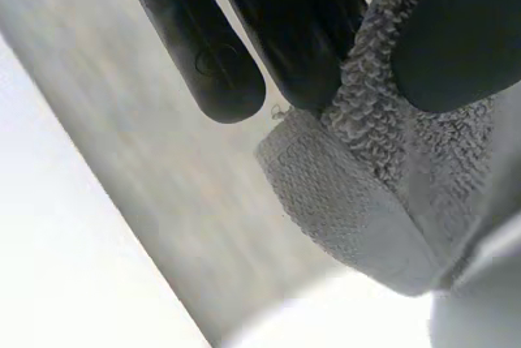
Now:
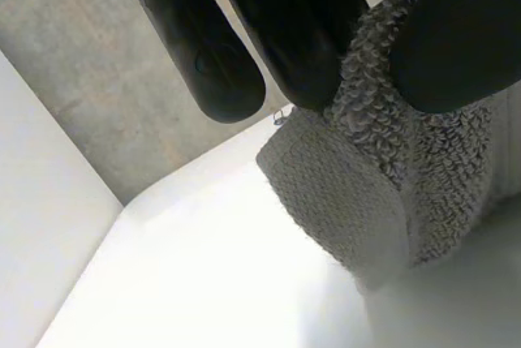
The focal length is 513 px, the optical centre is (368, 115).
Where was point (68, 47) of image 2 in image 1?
[188, 215]
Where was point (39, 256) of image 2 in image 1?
out of view
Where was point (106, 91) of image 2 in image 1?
[221, 258]
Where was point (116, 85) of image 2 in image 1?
[231, 251]
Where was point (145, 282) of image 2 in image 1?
out of view
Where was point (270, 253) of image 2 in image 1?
out of view
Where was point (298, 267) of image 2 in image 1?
out of view
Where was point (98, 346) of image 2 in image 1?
out of view
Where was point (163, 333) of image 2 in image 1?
out of view
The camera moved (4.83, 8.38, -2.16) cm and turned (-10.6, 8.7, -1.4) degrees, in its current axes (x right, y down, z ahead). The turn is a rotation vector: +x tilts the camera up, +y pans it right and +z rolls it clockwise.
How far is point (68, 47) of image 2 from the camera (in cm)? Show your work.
In image 1: (188, 215)
Lens distortion: small
With the camera's turn undone = (188, 215) rotated by (10.6, -8.7, 1.4) degrees = (98, 117)
Shift in y = 117 − 47 = 70 px
Pixels from centre = 117 − 115 = 2 px
Depth = (focal length × move down − pixels from centre × move ahead) / shift = (513 × 8.38 − 2 × (-2.16)) / 70 = (4298.94 − (-4.32)) / 70 = 4303.26 / 70 = 61.5 cm
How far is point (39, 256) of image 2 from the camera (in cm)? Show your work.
In image 1: out of view, so can't triangulate
Depth by eye ≈ 45.4 cm
